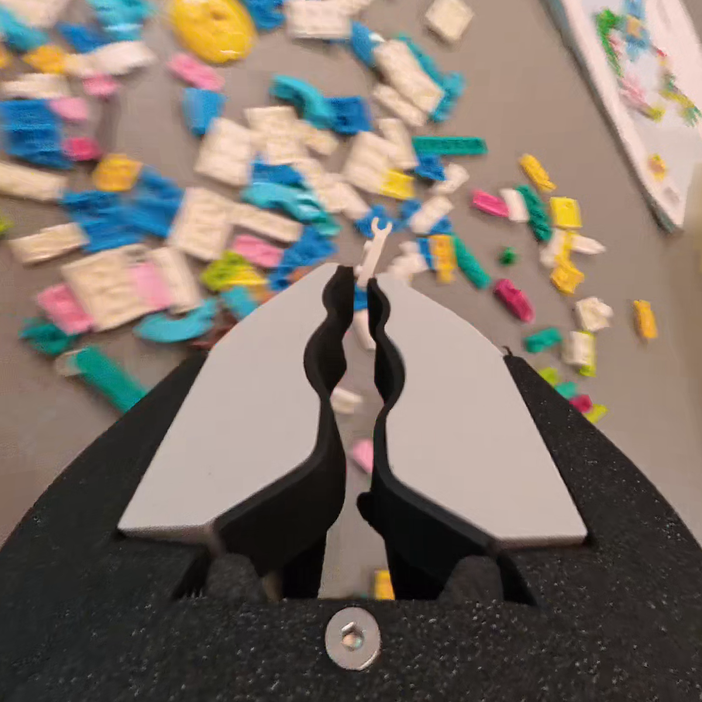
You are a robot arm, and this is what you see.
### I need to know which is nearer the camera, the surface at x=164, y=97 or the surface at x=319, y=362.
The surface at x=319, y=362.

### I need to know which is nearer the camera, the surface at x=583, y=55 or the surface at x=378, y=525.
The surface at x=378, y=525.

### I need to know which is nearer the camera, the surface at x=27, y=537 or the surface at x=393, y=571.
The surface at x=27, y=537.

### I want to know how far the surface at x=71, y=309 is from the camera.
0.15 metres.

